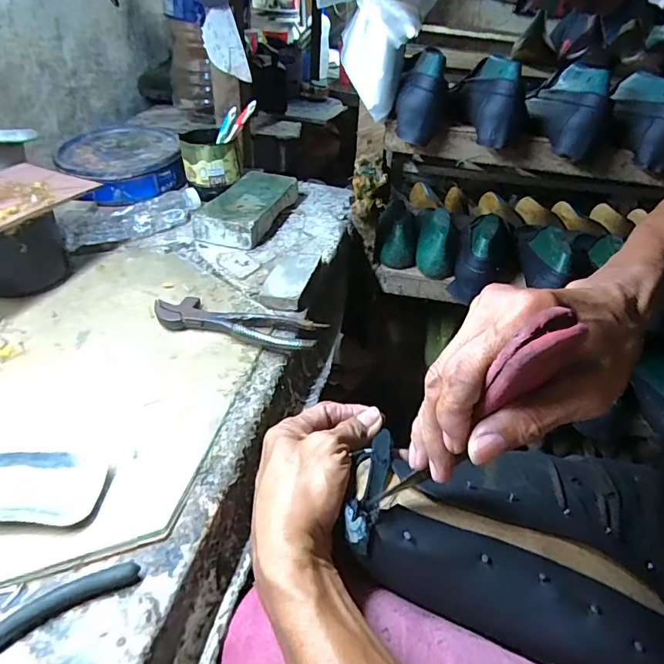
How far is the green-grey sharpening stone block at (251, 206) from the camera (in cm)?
68.9
